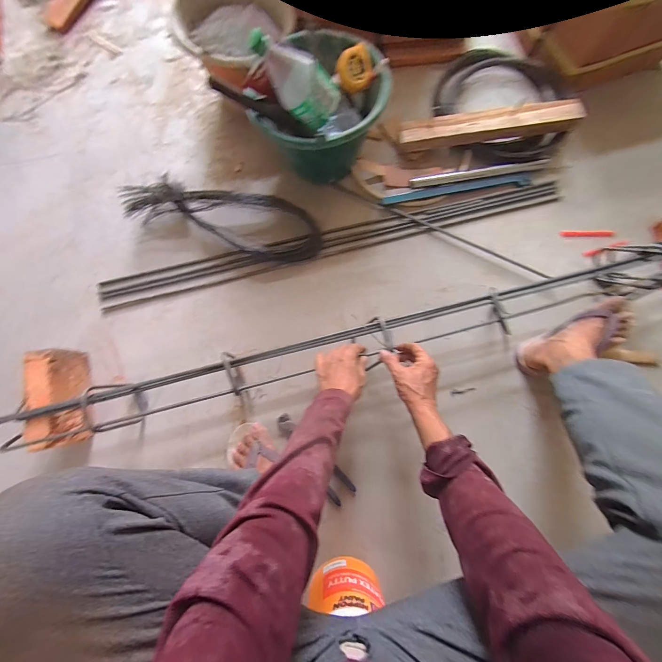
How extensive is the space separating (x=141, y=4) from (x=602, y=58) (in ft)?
4.016

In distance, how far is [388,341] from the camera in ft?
1.787

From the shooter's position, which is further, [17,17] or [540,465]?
[17,17]

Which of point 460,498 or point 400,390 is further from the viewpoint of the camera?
point 400,390

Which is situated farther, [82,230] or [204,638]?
[82,230]

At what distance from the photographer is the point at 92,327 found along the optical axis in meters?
0.659

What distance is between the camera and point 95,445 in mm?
619

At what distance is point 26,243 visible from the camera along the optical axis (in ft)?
2.329

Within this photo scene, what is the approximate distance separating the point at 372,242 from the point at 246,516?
59.7 cm

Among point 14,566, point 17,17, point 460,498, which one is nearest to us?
point 14,566

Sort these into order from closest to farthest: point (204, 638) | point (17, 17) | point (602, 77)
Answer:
point (204, 638) < point (602, 77) < point (17, 17)

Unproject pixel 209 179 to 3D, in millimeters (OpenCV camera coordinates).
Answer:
(-312, -388, 731)

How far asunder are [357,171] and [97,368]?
776 millimetres

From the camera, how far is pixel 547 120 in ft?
2.102

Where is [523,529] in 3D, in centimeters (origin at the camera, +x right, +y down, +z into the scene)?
(20.6, 21.2, 30.4)

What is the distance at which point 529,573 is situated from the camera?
0.873ft

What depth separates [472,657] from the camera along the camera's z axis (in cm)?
29.4

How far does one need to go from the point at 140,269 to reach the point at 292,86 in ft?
1.745

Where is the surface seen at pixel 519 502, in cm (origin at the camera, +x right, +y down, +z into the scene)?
(38.1, 34.8, 57.7)

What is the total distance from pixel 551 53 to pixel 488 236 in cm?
46.7

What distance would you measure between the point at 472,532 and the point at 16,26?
1638 millimetres

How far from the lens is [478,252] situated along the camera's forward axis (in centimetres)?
69.8

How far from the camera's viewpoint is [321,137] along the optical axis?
53.0 cm
